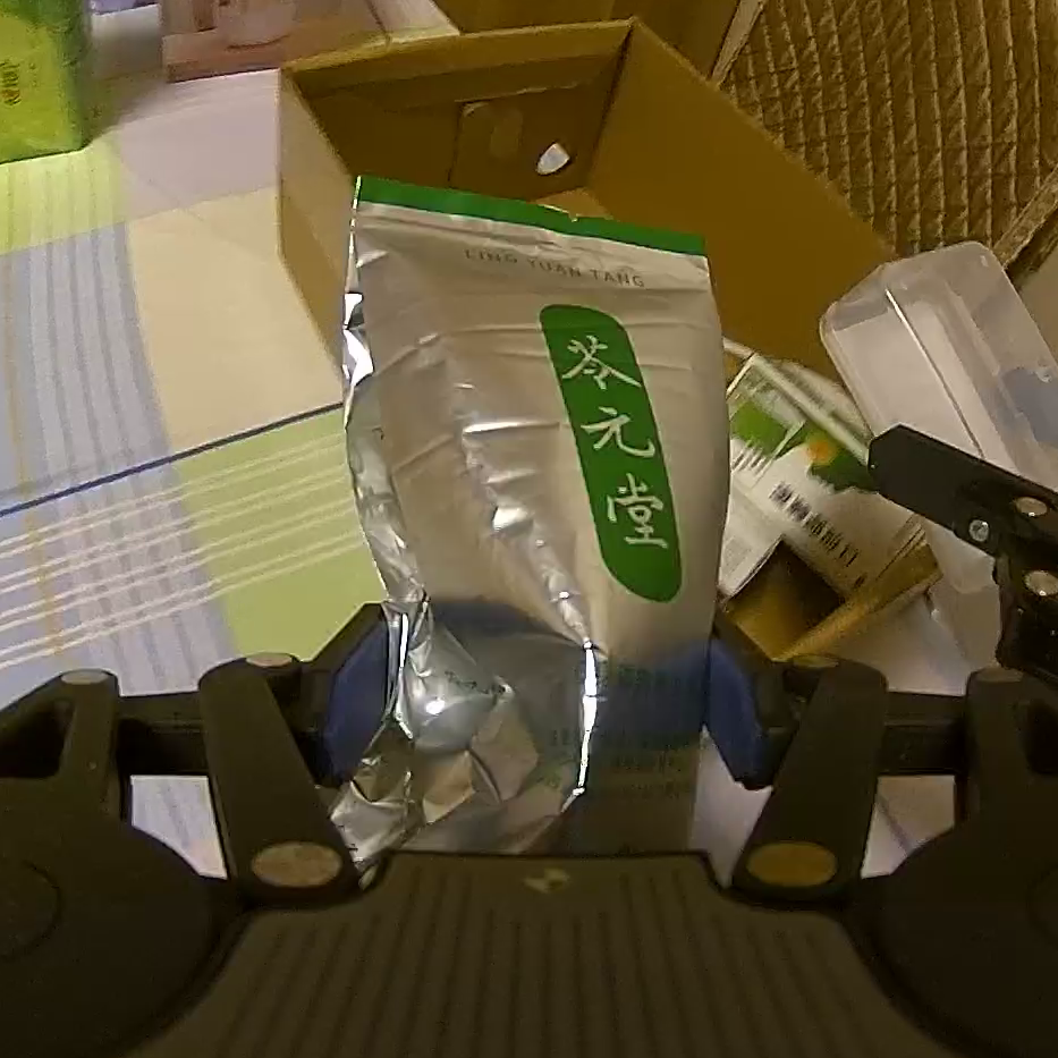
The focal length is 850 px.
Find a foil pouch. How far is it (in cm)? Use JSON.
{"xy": [534, 409], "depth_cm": 13.4}
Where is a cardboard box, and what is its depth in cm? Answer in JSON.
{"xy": [584, 118], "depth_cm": 49.2}
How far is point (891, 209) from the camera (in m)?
0.792
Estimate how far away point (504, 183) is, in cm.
49.9
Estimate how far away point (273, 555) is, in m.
0.354
